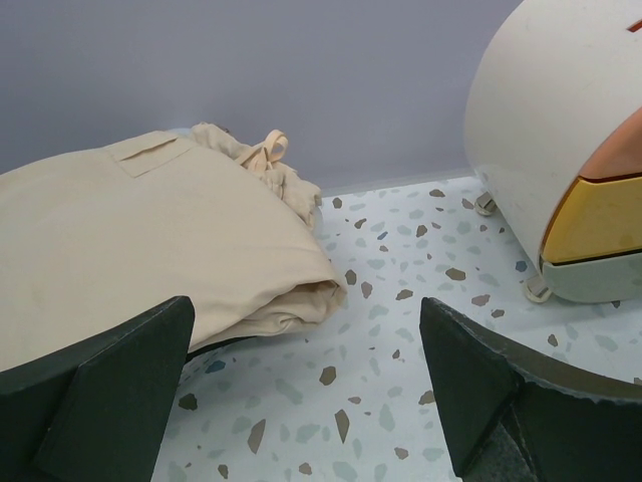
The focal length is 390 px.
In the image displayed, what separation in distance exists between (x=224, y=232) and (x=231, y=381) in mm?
154

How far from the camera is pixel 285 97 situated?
1.494ft

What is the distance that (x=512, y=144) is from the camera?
1.058ft

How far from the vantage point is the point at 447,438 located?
0.120 meters

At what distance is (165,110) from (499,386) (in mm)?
469

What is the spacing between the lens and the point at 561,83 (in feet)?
0.889

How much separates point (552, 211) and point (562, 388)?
0.811ft

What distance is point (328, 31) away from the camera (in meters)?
0.405

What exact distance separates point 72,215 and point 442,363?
308 millimetres

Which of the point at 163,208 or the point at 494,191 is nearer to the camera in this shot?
the point at 163,208

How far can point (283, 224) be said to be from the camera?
31.1 centimetres

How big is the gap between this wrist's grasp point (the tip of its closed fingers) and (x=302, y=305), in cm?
14.0

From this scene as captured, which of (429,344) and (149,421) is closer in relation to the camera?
(149,421)

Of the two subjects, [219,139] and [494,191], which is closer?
[494,191]

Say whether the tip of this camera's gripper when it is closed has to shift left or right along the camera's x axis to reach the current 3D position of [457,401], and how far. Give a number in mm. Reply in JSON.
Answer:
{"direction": "right", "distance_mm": 45}

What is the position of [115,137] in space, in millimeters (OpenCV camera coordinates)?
(-256, -129, 469)

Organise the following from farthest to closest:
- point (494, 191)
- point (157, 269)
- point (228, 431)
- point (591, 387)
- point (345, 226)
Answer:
1. point (345, 226)
2. point (494, 191)
3. point (228, 431)
4. point (157, 269)
5. point (591, 387)

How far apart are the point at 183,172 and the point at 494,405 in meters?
0.343

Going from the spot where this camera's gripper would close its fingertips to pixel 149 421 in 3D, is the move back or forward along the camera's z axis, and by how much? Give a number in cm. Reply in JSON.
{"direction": "back", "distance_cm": 3.6}

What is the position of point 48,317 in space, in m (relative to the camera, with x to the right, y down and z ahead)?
(-0.174, 0.046, 0.241)

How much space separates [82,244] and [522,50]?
370 millimetres

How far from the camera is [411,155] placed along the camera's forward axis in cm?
53.2

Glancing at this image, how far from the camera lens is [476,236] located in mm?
454

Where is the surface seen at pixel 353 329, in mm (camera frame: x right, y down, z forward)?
(26, 86, 391)

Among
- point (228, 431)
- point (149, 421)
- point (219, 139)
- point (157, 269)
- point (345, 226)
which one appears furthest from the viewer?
point (345, 226)

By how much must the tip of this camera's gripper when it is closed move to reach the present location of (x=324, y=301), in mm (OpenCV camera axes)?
(6, 20, 153)

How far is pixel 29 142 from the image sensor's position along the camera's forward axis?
460 millimetres
